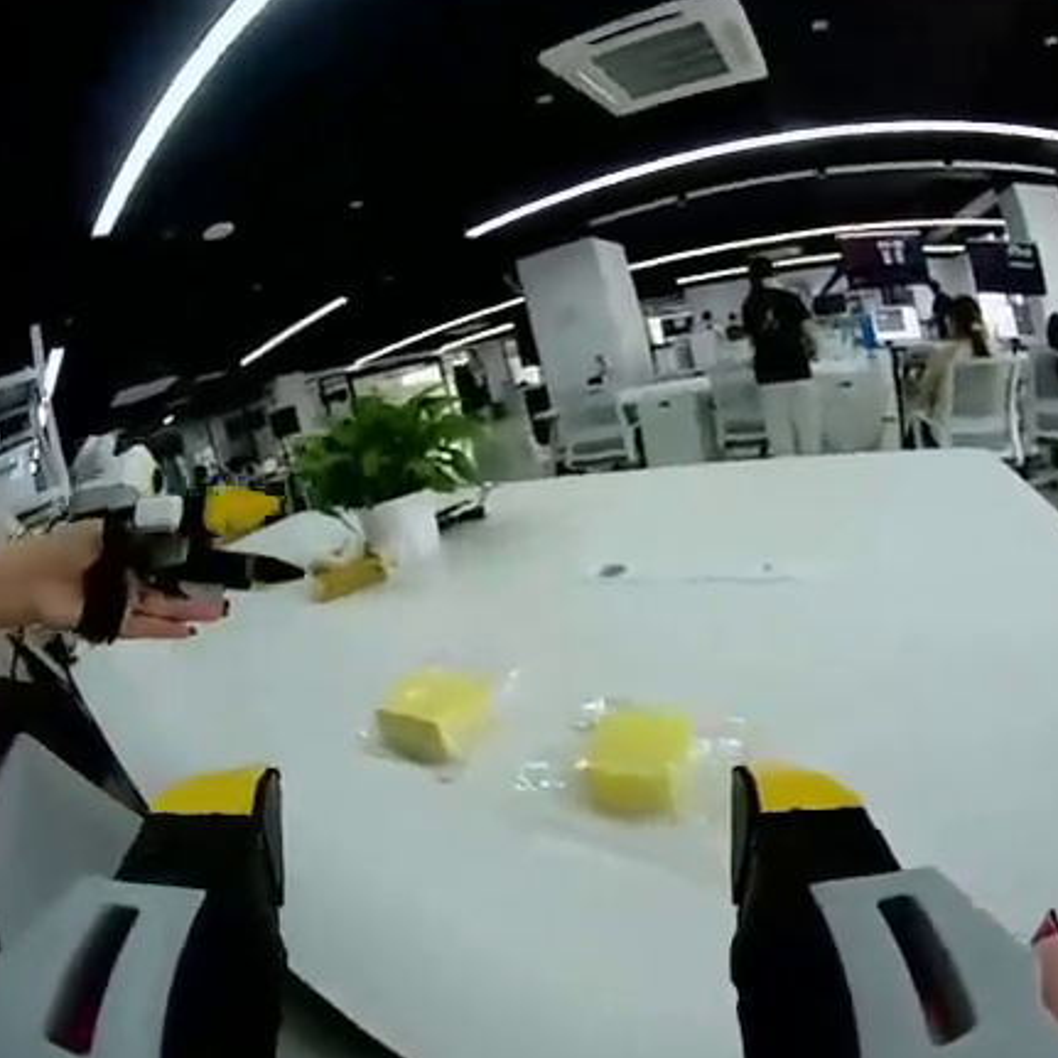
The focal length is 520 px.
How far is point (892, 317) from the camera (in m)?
2.355
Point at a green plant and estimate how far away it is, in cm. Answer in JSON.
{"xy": [389, 450], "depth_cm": 89.9}
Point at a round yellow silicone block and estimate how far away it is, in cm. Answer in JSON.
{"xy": [639, 749], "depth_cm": 31.4}
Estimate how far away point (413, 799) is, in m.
0.371
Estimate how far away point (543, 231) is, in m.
4.961
